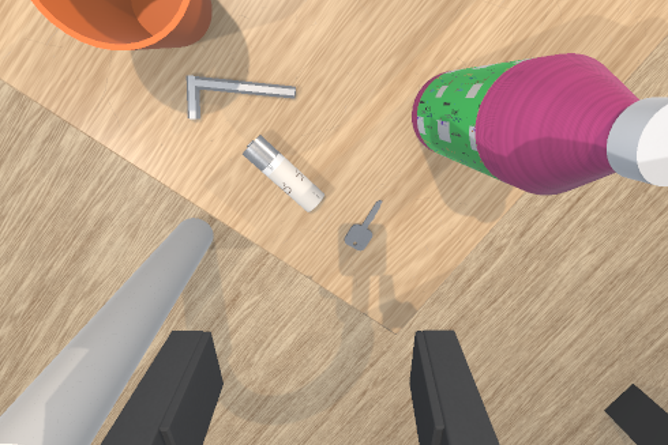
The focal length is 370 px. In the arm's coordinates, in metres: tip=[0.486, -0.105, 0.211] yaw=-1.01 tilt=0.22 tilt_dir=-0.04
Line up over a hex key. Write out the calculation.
Hex key: pixel (229, 87)
Going straight down, the gripper lands at: (305, 188)
Offset right in the picture ≈ -0.054 m
Offset up in the picture ≈ 0.078 m
Picture right, in the arm's axes = (cos(yaw), sin(yaw)) = (cos(-1.01), sin(-1.01)) = (0.532, -0.847)
Picture up, in the arm's axes = (-sin(yaw), cos(yaw)) = (0.847, 0.532)
Move = offset right × picture right + offset up × picture up = -0.054 × (0.532, -0.847) + 0.078 × (0.847, 0.532) = (0.037, 0.087) m
Target = tip + move = (0.486, -0.105) + (0.037, 0.087) = (0.523, -0.018) m
Distance to move = √(0.037² + 0.087²) = 0.095 m
Lined up before moving (within 0.02 m)? 0.095 ≥ 0.02, so no
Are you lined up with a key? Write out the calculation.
Key: pixel (361, 230)
Going straight down, the gripper lands at: (305, 188)
Offset right in the picture ≈ 0.048 m
Offset up in the picture ≈ -0.044 m
Picture right, in the arm's axes = (cos(yaw), sin(yaw)) = (cos(-1.01), sin(-1.01)) = (0.532, -0.847)
Picture up, in the arm's axes = (-sin(yaw), cos(yaw)) = (0.847, 0.532)
Move = offset right × picture right + offset up × picture up = 0.048 × (0.532, -0.847) + (-0.044) × (0.847, 0.532) = (-0.012, -0.064) m
Target = tip + move = (0.486, -0.105) + (-0.012, -0.064) = (0.474, -0.169) m
Distance to move = √((-0.012)² + (-0.064)²) = 0.065 m
Lined up (within 0.02 m)? 0.065 ≥ 0.02, so no
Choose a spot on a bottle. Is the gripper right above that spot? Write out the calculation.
Bottle: pixel (560, 125)
Going straight down, the gripper lands at: (305, 188)
Offset right in the picture ≈ 0.105 m
Offset up in the picture ≈ 0.060 m
Picture right, in the arm's axes = (cos(yaw), sin(yaw)) = (cos(-1.01), sin(-1.01)) = (0.532, -0.847)
Picture up, in the arm's axes = (-sin(yaw), cos(yaw)) = (0.847, 0.532)
Move = offset right × picture right + offset up × picture up = 0.105 × (0.532, -0.847) + 0.060 × (0.847, 0.532) = (0.107, -0.057) m
Target = tip + move = (0.486, -0.105) + (0.107, -0.057) = (0.593, -0.162) m
Distance to move = √(0.107² + (-0.057)²) = 0.121 m
Lined up (within 0.02 m)? 0.121 ≥ 0.02, so no
